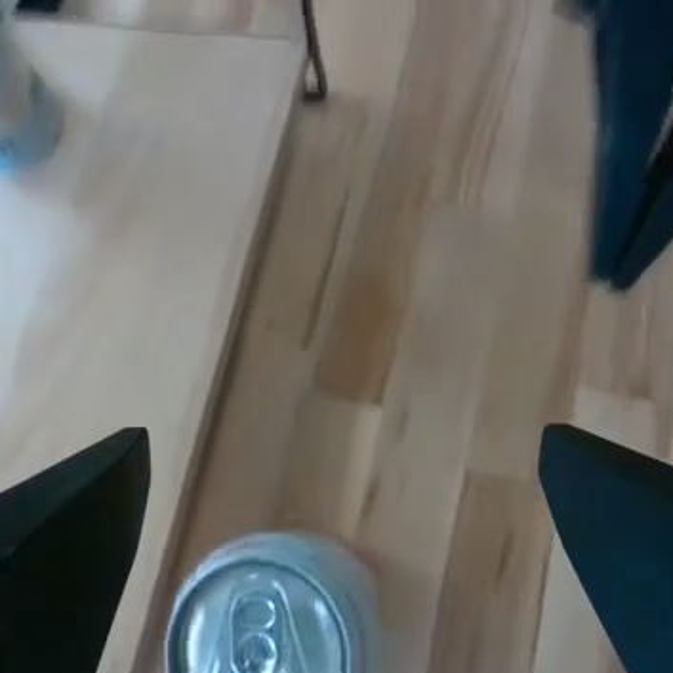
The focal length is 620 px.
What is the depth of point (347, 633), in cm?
17.4
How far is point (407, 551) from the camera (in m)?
0.29
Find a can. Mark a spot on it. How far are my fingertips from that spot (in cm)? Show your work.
Where the fingertips would meet: pixel (351, 457), depth ≈ 11.0 cm
Can: pixel (275, 616), depth ≈ 17.8 cm
Ahead = object depth - fingertip depth = 17.8 - 11.0 = 6.8 cm
Right of the fingertips ≈ -1.6 cm
Down from the fingertips ≈ 5.8 cm
Total distance = √(ahead² + right² + down²) = √(6.8² + (-1.6)² + 5.8²) = 9.1 cm
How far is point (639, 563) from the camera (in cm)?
8.1
